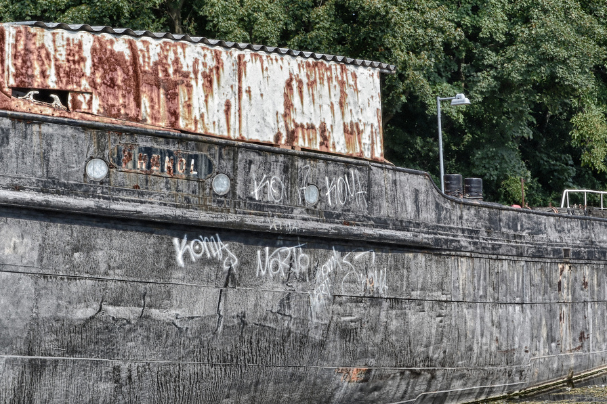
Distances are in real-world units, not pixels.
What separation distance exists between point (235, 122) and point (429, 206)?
232 centimetres

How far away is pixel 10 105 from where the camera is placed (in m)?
9.05

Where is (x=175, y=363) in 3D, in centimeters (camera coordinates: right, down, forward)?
(-108, 135, 958)

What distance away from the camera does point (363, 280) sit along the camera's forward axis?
10.6 m

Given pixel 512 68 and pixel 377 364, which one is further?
pixel 512 68

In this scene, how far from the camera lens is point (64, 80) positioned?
30.5 feet

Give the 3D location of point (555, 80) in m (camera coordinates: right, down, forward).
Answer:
(5.86, -2.83, 26.13)

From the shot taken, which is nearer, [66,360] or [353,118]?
[66,360]

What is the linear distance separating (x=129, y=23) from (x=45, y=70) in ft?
42.3

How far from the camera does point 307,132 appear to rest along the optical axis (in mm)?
10414

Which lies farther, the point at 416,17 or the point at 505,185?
the point at 505,185

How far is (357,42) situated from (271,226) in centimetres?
1359

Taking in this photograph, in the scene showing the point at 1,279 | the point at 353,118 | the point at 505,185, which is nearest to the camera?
the point at 1,279

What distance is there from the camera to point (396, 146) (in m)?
25.9

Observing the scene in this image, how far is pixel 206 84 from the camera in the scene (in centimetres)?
994

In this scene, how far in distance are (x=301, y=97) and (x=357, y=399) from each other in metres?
3.01

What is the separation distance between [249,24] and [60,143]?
13665 mm

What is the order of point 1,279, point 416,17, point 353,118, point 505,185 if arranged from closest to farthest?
point 1,279, point 353,118, point 416,17, point 505,185

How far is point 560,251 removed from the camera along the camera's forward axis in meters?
13.0

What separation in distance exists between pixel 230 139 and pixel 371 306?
7.04 ft

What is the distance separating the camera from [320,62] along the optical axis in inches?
420

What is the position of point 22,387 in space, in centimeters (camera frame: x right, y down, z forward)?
(-220, 145, 898)

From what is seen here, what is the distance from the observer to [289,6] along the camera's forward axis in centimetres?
2284
